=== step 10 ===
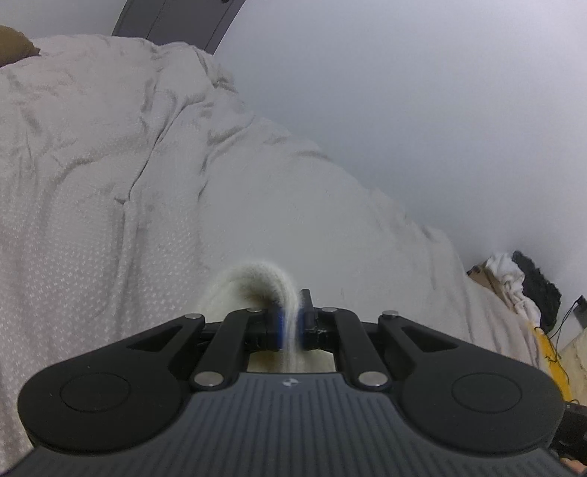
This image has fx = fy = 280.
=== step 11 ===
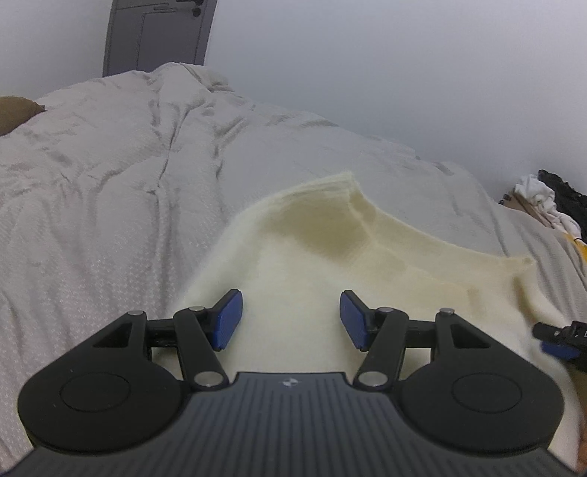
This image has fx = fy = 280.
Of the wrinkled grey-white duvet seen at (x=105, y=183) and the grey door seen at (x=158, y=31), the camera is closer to the wrinkled grey-white duvet.
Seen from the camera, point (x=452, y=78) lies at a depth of 82.3 centimetres.
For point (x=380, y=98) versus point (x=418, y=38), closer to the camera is point (x=418, y=38).
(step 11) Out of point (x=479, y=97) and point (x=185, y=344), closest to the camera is point (x=185, y=344).
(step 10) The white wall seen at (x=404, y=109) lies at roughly 94.2 centimetres from the camera.
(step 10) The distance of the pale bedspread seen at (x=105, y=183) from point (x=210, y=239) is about 13.1 centimetres.
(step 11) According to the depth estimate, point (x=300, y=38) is 98.7 centimetres from the camera.
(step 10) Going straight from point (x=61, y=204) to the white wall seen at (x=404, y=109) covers 109.3 centimetres.
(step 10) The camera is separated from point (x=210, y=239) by 27.4 centimetres.
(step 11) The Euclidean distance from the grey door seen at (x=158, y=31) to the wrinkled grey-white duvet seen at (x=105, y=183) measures 158.0 centimetres.
